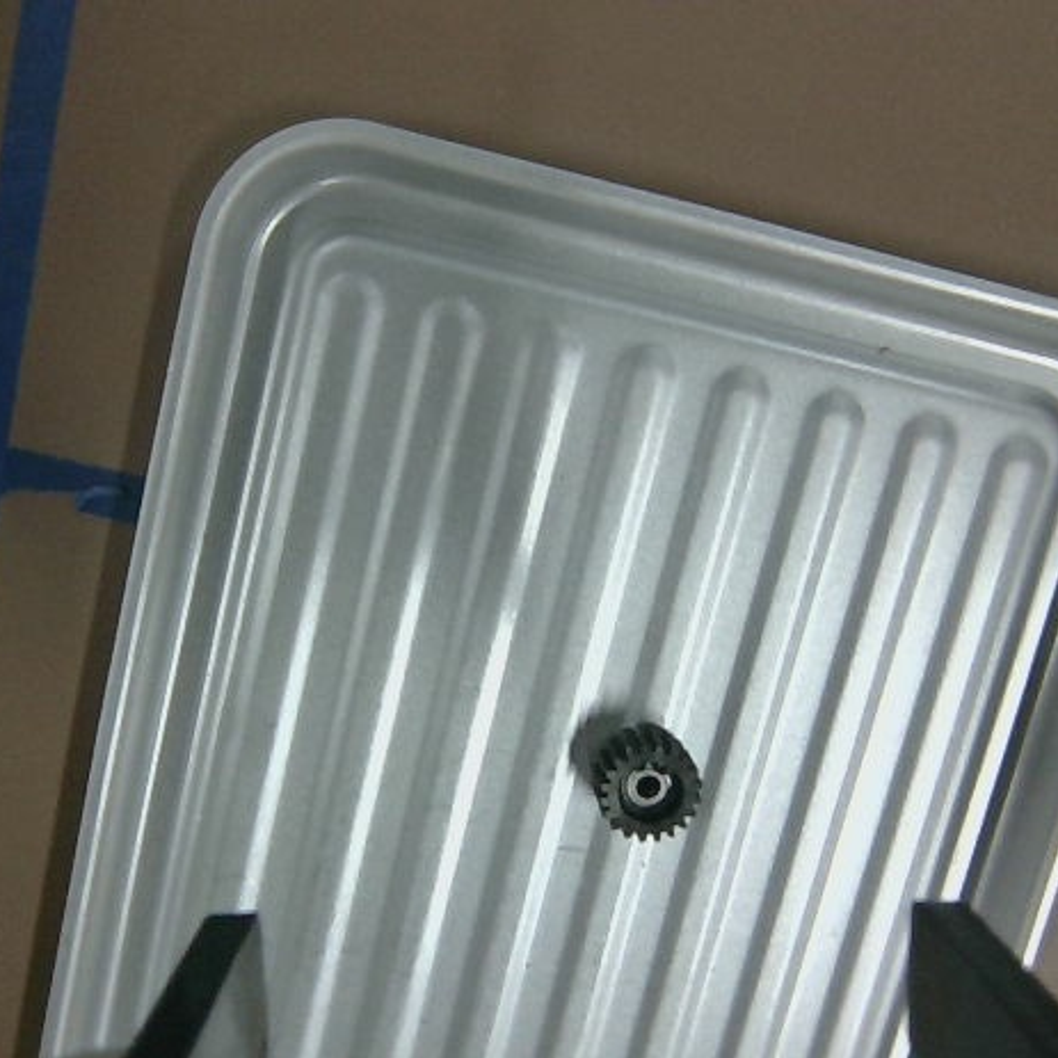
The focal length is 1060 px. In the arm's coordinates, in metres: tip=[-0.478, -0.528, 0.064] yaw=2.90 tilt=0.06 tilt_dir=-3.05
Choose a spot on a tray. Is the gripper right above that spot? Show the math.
Tray: pixel (538, 451)
Where the gripper would land: (540, 788)
Error right in the image: about 0.001 m
Error up in the image: about 0.072 m
Image right, in the arm's axes = (cos(yaw), sin(yaw)) = (cos(2.90), sin(2.90)) = (-0.971, 0.239)
Image up, in the arm's axes = (-sin(yaw), cos(yaw)) = (-0.239, -0.971)
Move = error right * image right + error up * image up = 0.001 * (-0.971, 0.239) + 0.072 * (-0.239, -0.971) = (-0.018, -0.070) m
Target = tip + move = (-0.478, -0.528) + (-0.018, -0.070) = (-0.496, -0.598) m
Length of the move = sqrt((-0.018)^2 + (-0.070)^2) = 0.072 m
Lined up (within 0.02 m)? 0.072 >= 0.02, so no
